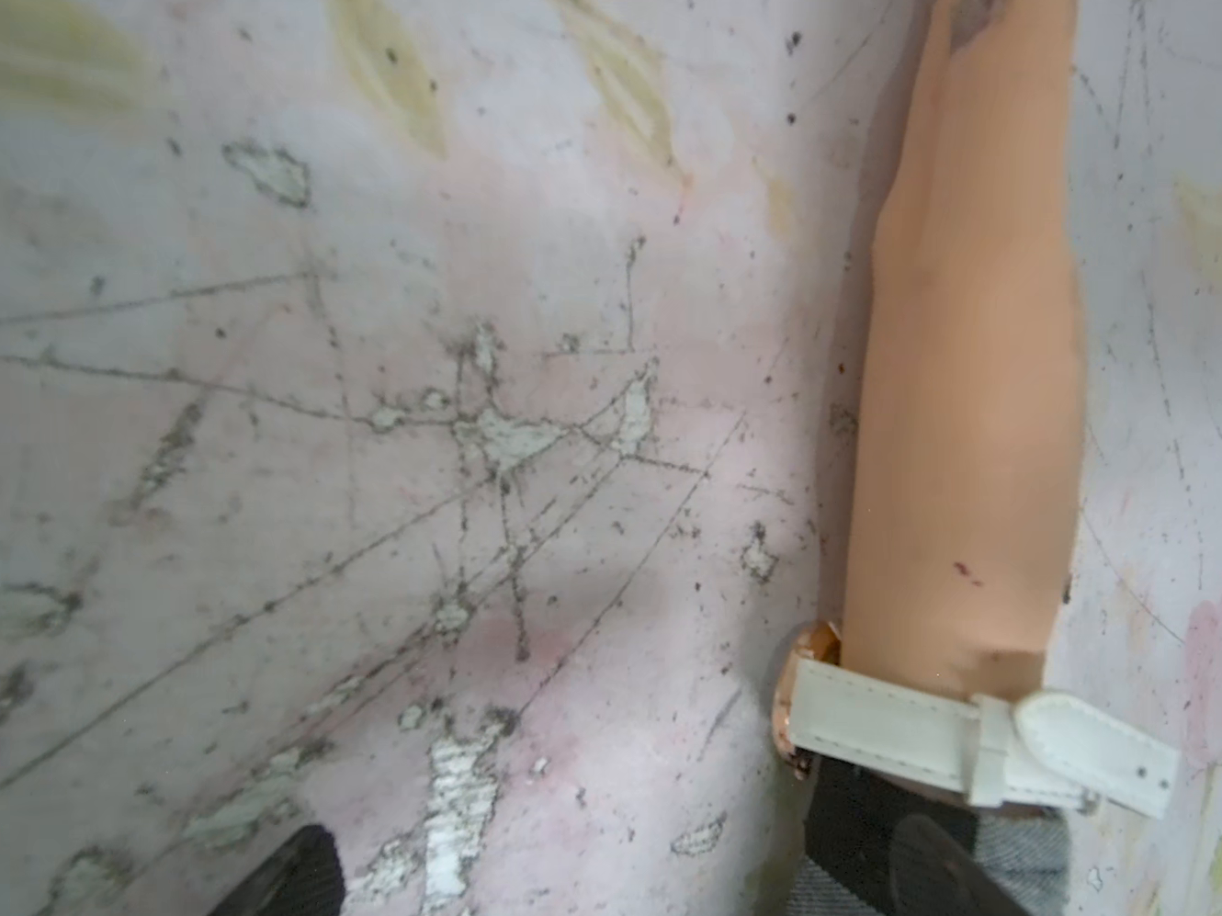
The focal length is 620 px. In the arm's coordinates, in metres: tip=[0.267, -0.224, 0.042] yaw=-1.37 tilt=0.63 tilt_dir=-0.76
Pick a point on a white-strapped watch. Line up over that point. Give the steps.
White-strapped watch: at (1041, 751)
Going straight down, the gripper lands at: (538, 770)
Offset right in the picture ≈ 0.068 m
Offset up in the picture ≈ 0.011 m
Picture right, in the arm's axes = (cos(yaw), sin(yaw)) = (cos(-1.37), sin(-1.37)) = (0.199, -0.980)
Picture up, in the arm's axes = (-sin(yaw), cos(yaw)) = (0.980, 0.199)
Move = offset right × picture right + offset up × picture up = 0.068 × (0.199, -0.980) + 0.011 × (0.980, 0.199) = (0.024, -0.064) m
Goal = tip + move = (0.267, -0.224) + (0.024, -0.064) = (0.291, -0.288) m
Distance to move = √(0.024² + (-0.064)²) = 0.068 m
Lined up to begin with (within 0.02 m)? 0.068 ≥ 0.02, so no
